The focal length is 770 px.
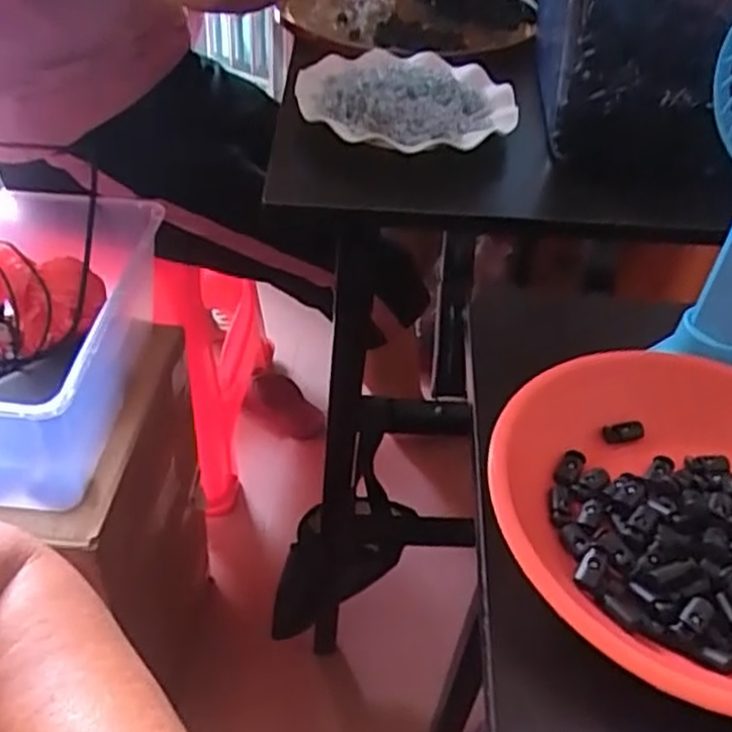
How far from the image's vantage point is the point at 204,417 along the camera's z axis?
3.924 feet

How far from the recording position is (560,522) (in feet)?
1.16

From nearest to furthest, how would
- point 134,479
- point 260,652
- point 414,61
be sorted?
1. point 414,61
2. point 134,479
3. point 260,652

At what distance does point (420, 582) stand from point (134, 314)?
574 mm

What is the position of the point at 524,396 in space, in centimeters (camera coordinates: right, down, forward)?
(7.9, 1.5, 38.4)

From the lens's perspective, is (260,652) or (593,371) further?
(260,652)

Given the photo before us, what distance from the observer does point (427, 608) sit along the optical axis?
1.13m

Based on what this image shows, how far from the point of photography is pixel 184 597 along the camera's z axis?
0.99m

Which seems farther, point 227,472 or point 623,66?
point 227,472

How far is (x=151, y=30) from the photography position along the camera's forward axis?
749 millimetres

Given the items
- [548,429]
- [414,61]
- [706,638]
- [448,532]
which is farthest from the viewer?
[448,532]

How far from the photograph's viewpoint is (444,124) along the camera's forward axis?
615 millimetres

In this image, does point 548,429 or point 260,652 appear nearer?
point 548,429

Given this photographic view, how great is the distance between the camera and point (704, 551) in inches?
12.98

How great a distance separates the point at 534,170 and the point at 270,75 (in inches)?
41.71

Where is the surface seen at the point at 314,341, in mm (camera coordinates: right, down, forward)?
(-101, -49, 1527)

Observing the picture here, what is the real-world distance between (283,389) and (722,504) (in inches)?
46.61

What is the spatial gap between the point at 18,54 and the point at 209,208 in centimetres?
26.7

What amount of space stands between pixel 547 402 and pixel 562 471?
1.40 inches

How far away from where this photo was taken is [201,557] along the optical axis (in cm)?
103.8

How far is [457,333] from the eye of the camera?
73.3 centimetres

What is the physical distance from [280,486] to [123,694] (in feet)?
3.65

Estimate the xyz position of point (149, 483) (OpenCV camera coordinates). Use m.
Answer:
(-0.232, 0.126, 0.823)
